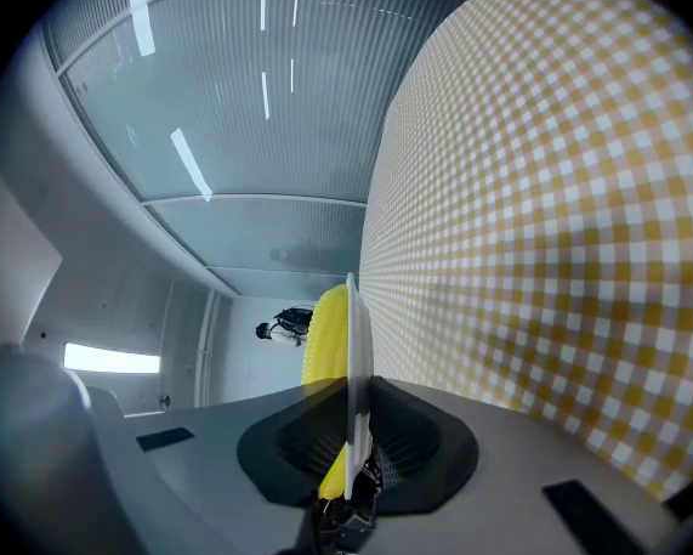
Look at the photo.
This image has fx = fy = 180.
Operator: Tell me the distance from the camera to pixel (447, 226). (Unit: mm) Just the number.
Robot: 217
Operator: How far does pixel (359, 197) lie from the point of view of this shot (mm)? Just the number.
Robot: 1041
Operator: How far away does pixel (404, 352) sit from the point where this was shot (mm)? Just the number.
Robot: 315
Operator: Tell me if pixel (356, 132) is nearer to the camera than 300 mm. True or false?
Robot: false
Operator: How far away from the viewer does pixel (477, 290) sit (mm)? Just the number.
Robot: 158
Operator: Camera-to-pixel (243, 137) range (mm)? Just the number.
Robot: 697
